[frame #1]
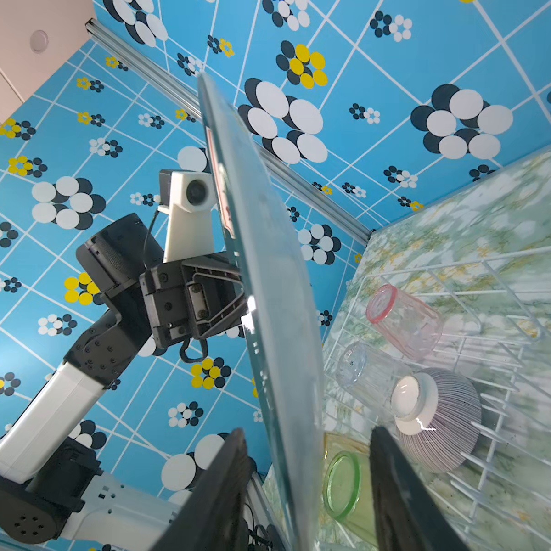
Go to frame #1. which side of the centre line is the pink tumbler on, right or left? right
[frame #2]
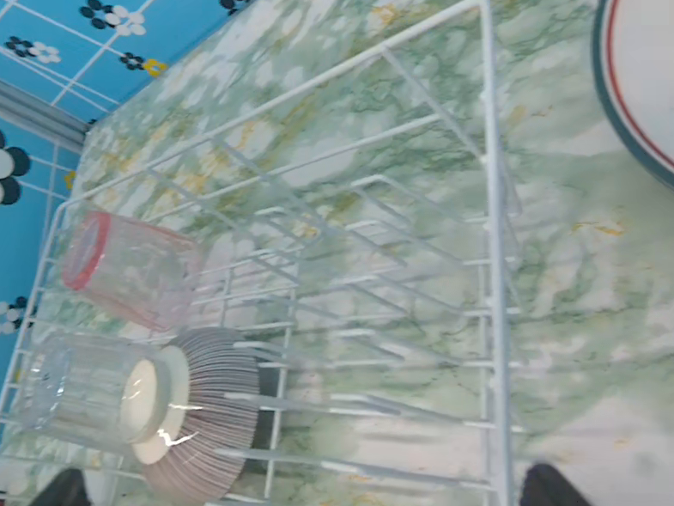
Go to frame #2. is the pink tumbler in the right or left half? left
